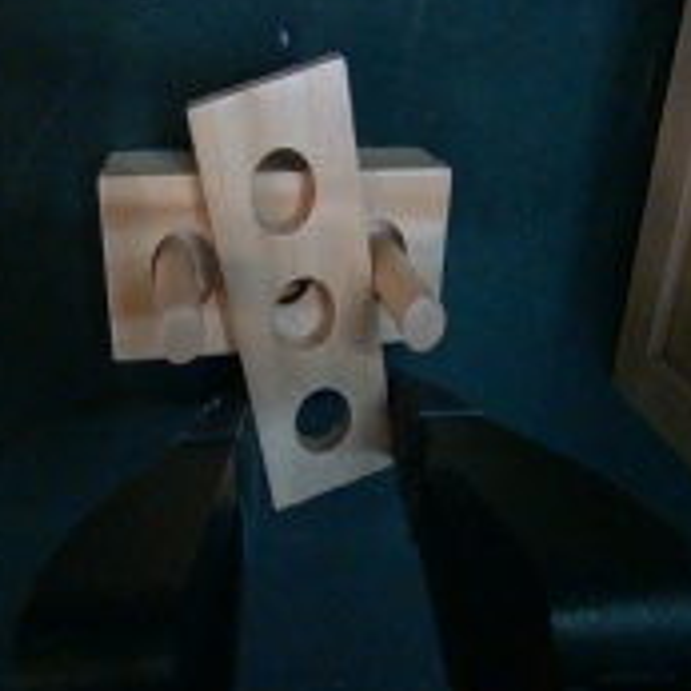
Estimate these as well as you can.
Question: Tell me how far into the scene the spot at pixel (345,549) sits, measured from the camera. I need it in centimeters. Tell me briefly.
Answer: I'd say 17.2 centimeters.

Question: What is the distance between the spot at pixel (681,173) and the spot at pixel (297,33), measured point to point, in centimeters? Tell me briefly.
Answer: About 9.1 centimeters.

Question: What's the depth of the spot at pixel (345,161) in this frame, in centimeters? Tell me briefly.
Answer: Depth: 11.1 centimeters.

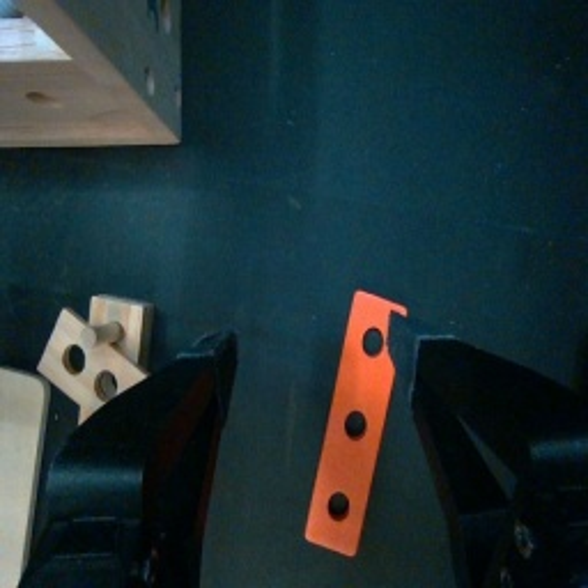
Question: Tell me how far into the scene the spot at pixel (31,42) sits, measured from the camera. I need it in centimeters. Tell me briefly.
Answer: I'd say 13.0 centimeters.

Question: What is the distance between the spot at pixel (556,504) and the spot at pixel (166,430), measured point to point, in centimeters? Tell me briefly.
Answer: About 8.0 centimeters.

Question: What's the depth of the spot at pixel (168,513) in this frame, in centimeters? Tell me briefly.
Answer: Depth: 10.2 centimeters.

